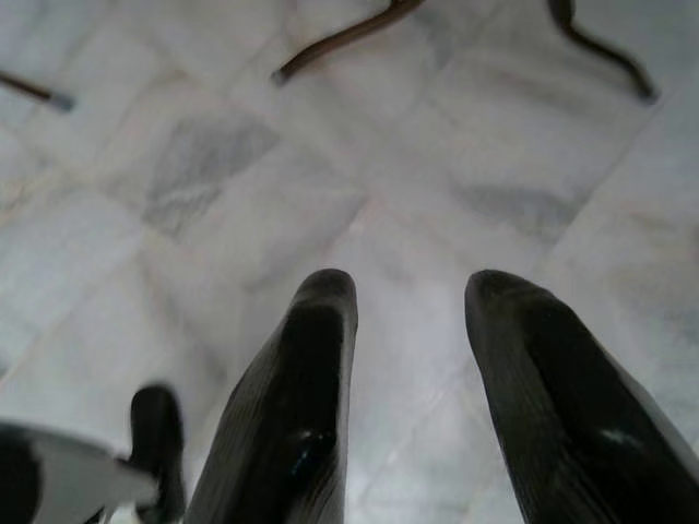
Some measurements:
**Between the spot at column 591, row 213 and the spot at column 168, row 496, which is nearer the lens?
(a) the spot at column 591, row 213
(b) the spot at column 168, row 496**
(b)

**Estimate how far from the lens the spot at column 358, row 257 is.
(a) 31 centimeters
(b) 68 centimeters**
(b)

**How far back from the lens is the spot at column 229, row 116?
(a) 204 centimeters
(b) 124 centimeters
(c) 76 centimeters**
(c)

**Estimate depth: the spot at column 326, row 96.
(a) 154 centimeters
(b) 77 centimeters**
(b)

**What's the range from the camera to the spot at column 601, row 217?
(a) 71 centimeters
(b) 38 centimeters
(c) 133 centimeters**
(a)

